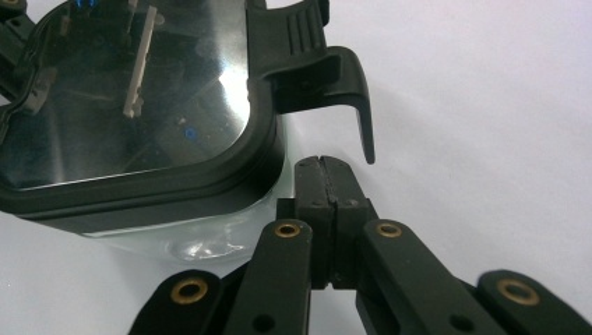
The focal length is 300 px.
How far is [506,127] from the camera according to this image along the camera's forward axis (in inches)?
5.86

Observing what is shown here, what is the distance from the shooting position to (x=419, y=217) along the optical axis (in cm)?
13.8

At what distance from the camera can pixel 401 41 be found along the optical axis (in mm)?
184

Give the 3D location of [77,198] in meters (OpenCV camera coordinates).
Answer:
(-0.057, 0.008, 0.079)

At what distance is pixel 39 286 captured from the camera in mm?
156

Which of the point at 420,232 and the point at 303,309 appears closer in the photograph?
the point at 303,309

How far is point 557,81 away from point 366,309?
0.537 ft

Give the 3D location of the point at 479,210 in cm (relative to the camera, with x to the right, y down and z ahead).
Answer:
(8.3, 1.9, 13.5)

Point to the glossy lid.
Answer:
(131, 91)

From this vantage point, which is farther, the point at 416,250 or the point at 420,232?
the point at 420,232

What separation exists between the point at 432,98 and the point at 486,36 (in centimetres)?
5.5

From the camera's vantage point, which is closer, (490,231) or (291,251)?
(291,251)

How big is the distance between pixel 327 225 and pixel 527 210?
10.8 cm

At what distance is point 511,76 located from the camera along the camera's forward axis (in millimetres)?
161

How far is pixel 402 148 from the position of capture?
15.4 centimetres

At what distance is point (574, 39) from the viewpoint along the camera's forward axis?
163 mm

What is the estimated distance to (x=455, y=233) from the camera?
0.434ft

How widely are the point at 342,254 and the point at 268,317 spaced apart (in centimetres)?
3.4
